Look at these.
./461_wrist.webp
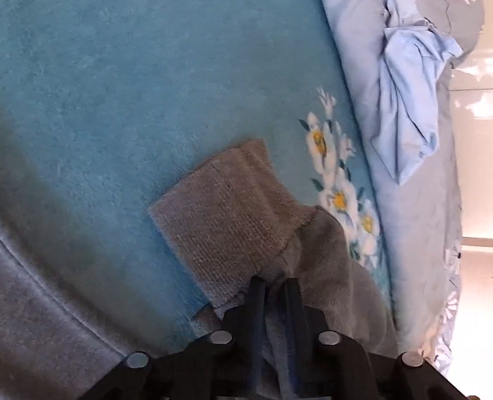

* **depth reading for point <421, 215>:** 33.4 centimetres
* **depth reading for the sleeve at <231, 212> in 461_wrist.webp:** 13.0 centimetres
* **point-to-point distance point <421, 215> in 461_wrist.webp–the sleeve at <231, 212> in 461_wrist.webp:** 33.0 centimetres
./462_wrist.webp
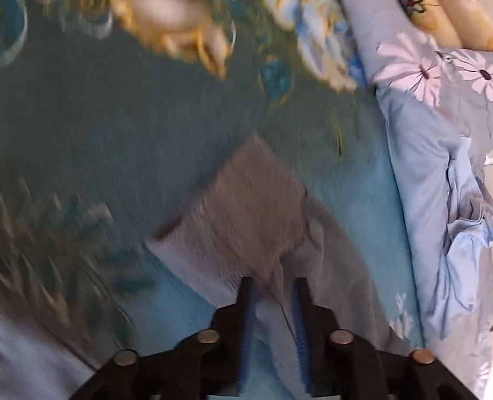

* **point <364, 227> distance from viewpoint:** 26.1 centimetres
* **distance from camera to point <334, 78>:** 27.4 centimetres
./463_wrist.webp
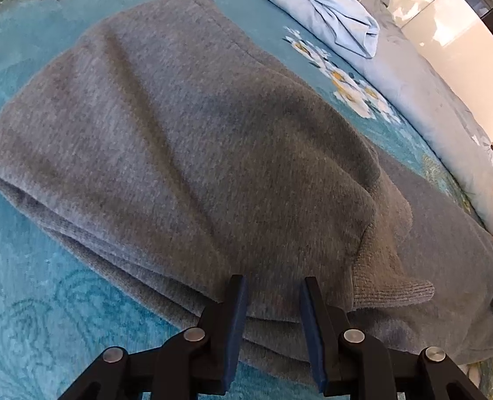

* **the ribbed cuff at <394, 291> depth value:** 13.1 centimetres
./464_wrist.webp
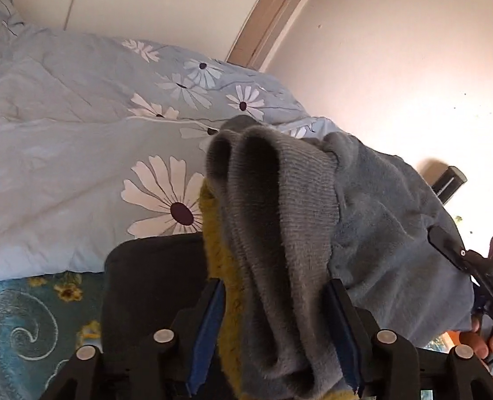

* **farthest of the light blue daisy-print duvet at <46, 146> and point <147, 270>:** the light blue daisy-print duvet at <46, 146>
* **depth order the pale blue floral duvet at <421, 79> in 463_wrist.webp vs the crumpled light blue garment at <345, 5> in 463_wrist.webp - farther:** the pale blue floral duvet
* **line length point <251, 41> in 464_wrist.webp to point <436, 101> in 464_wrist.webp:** 239.2 centimetres
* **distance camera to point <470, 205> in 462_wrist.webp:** 30.7 centimetres
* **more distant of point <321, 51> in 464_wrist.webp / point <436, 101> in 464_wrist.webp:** point <321, 51> in 464_wrist.webp
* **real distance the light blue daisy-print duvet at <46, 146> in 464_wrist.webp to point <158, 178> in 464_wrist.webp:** 24.6 centimetres
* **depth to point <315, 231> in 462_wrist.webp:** 18.9 centimetres
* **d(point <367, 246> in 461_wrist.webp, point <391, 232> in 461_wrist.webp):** 4.4 centimetres
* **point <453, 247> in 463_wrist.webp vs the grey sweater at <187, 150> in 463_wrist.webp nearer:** the grey sweater at <187, 150> in 463_wrist.webp
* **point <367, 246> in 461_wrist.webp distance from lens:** 29.6 centimetres
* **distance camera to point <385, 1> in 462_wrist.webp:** 28.8 centimetres
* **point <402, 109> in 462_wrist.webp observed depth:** 28.9 centimetres
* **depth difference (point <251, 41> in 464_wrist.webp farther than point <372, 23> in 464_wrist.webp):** 120.6 centimetres
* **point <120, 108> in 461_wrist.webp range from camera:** 11.1 centimetres
